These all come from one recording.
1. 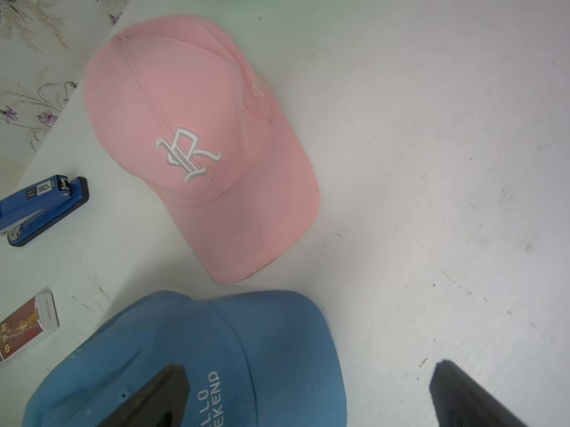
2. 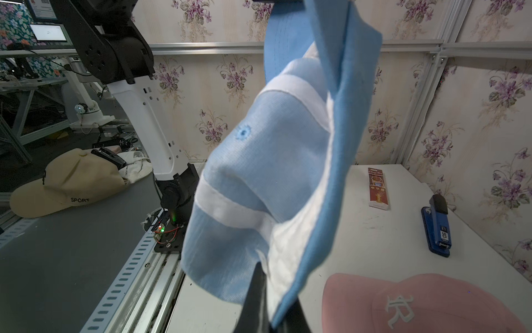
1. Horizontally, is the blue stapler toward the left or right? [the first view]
left
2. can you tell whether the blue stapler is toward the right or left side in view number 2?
right
